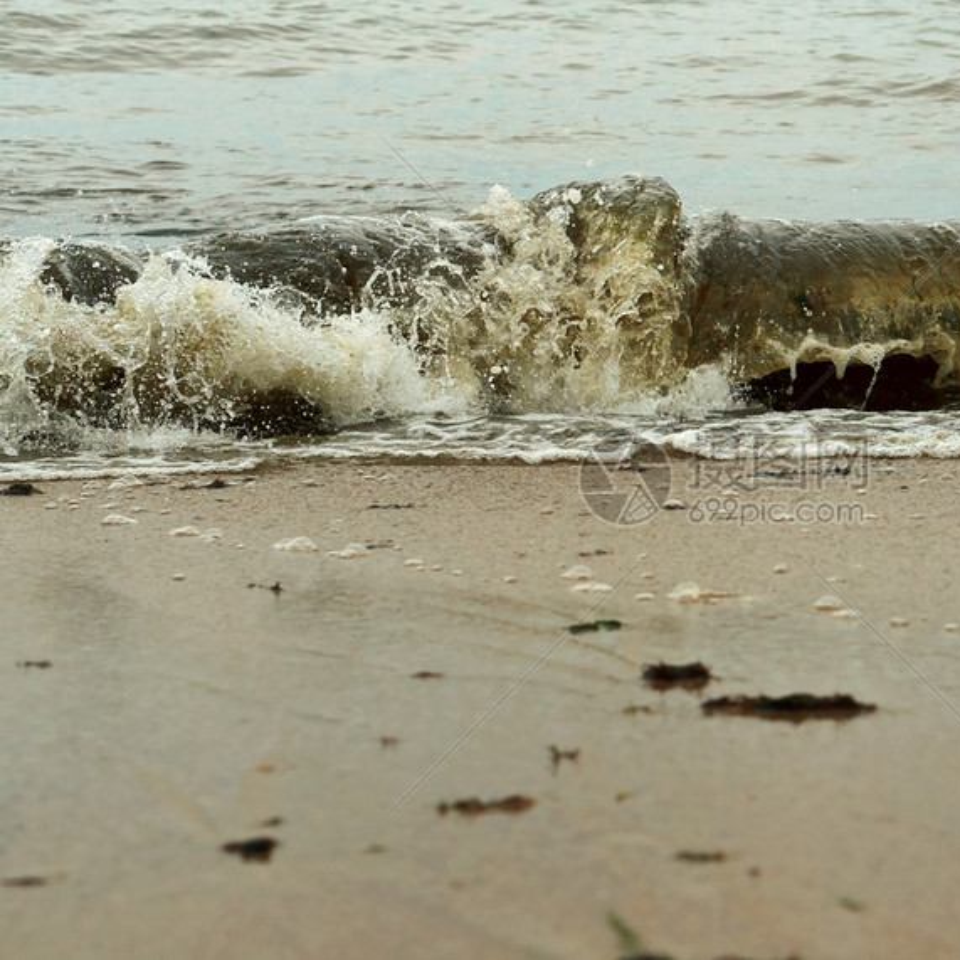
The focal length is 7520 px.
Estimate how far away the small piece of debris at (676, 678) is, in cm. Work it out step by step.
Edges: (640, 676), (712, 675)
Real size ≈ 6.3 cm
Size in the image = sqrt((712 - 640)^2 + (676 - 675)^2) = 72 px
Distance from the camera = focal length * real size / size in the image = 7520 * 6.3 / 72 = 658.0 cm
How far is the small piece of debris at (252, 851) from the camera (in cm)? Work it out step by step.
Edges: (220, 848), (277, 848)
Real size ≈ 4.8 cm
Size in the image = 277 - 220 = 57 px
Distance from the camera = focal length * real size / size in the image = 7520 * 4.8 / 57 = 633.3 cm
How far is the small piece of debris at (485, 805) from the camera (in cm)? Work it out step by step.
Edges: (435, 809), (535, 803)
Real size ≈ 8.4 cm
Size in the image = sqrt((535 - 435)^2 + (809 - 803)^2) = 100 px
Distance from the camera = focal length * real size / size in the image = 7520 * 8.4 / 100 = 631.7 cm
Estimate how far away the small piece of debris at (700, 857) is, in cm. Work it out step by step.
Edges: (673, 856), (727, 858)
Real size ≈ 4.5 cm
Size in the image = sqrt((727 - 673)^2 + (858 - 856)^2) = 54 px
Distance from the camera = focal length * real size / size in the image = 7520 * 4.5 / 54 = 626.7 cm
